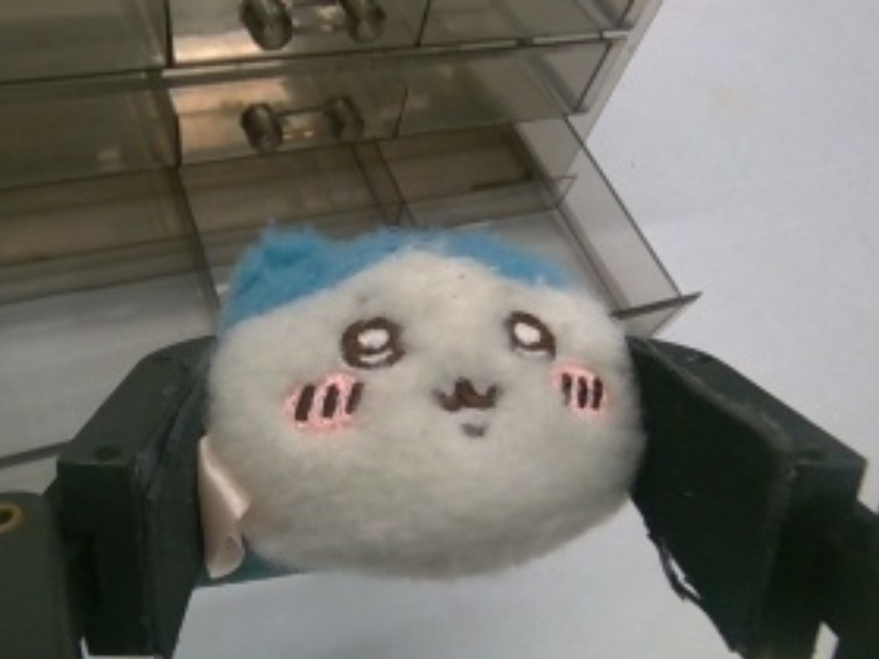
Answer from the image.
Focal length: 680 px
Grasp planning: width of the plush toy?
~5.3cm.

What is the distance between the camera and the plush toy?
~7.3cm.

